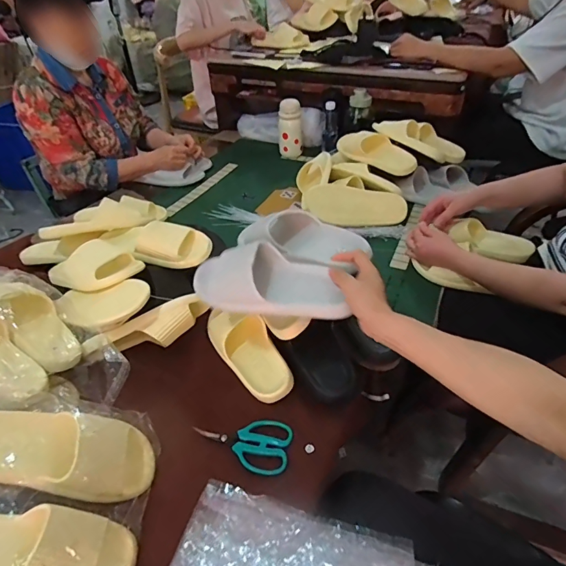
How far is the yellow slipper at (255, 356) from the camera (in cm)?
72.5
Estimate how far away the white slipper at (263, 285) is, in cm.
61.8
